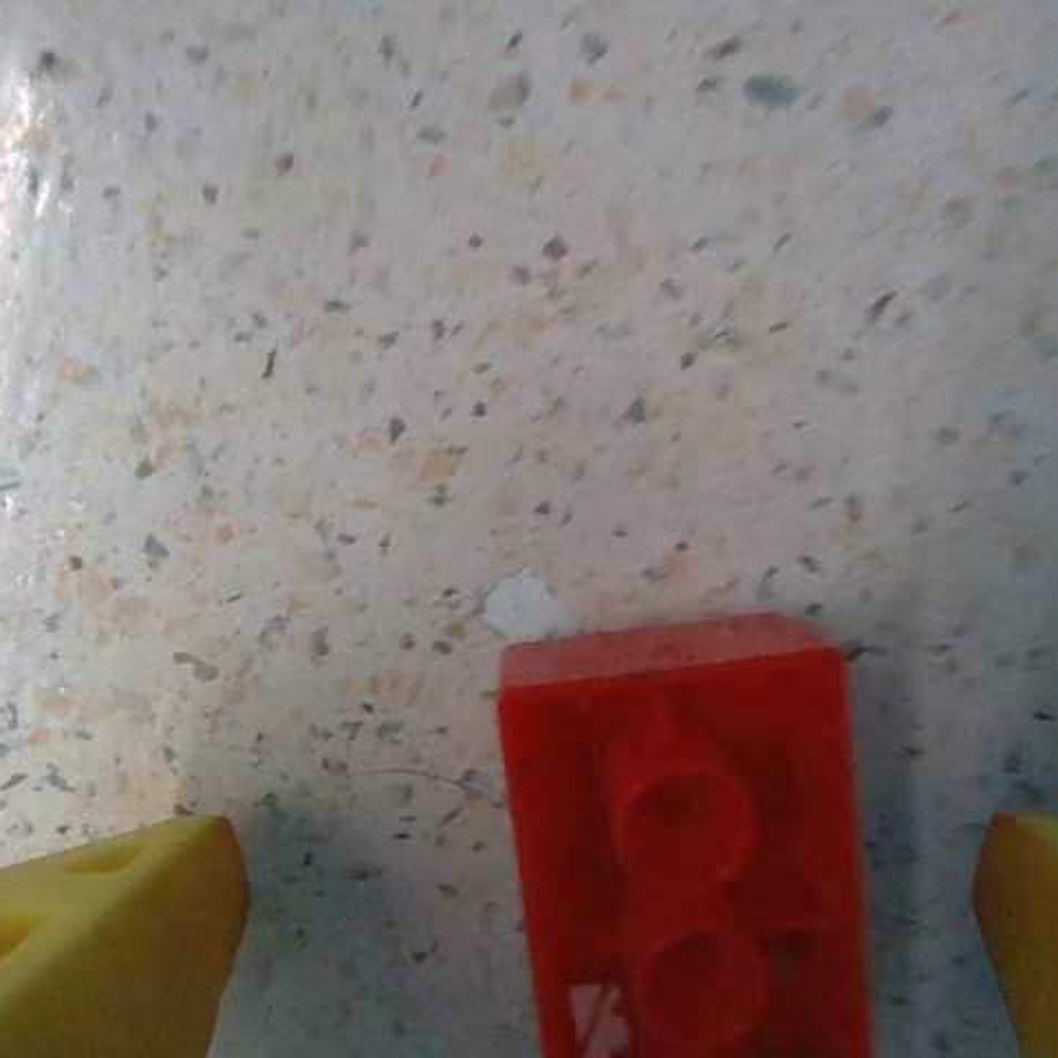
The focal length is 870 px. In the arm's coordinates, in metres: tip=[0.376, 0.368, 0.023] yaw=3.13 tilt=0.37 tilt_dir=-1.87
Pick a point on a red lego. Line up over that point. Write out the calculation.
Red lego: at (686, 847)
Going straight down, the gripper lands at: (609, 858)
Gap right in the image ≈ 0.006 m
Gap up in the image ≈ 0.007 m
Image right, in the arm's axes = (cos(yaw), sin(yaw)) = (cos(3.13), sin(3.13)) = (-1.000, 0.012)
Image up, in the arm's axes = (-sin(yaw), cos(yaw)) = (-0.012, -1.000)
Move = gap right * image right + gap up * image up = 0.006 * (-1.000, 0.012) + 0.007 * (-0.012, -1.000) = (-0.006, -0.007) m
Target = tip + move = (0.376, 0.368) + (-0.006, -0.007) = (0.370, 0.361) m
Length of the move = sqrt((-0.006)^2 + (-0.007)^2) = 0.009 m
Lined up before moving (within 0.02 m)? 0.009 < 0.02, so yes
